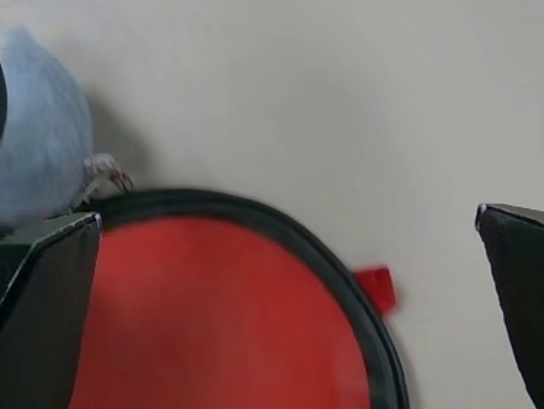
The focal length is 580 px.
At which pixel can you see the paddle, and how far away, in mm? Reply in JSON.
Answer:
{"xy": [217, 357], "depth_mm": 225}

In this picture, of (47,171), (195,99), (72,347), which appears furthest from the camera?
(195,99)

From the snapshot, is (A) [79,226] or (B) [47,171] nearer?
(A) [79,226]

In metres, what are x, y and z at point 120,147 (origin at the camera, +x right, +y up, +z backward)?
(-0.073, 0.027, -0.271)

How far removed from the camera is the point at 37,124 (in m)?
0.201

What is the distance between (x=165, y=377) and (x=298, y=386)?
5.1cm

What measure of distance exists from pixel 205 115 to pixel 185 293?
0.097 m

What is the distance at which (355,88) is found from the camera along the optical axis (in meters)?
0.313

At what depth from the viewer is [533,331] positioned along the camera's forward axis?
8.9 cm

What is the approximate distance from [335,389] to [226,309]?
51 mm

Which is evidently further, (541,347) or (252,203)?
(252,203)

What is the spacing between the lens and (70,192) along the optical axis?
221 millimetres

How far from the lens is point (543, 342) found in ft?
0.283

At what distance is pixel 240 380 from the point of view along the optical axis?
8.74 inches

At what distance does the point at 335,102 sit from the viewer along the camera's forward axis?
12.03 inches

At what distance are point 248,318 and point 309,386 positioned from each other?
1.36 inches

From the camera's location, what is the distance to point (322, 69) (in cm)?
31.6

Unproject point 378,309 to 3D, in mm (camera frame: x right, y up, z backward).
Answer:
(44, -43, -246)
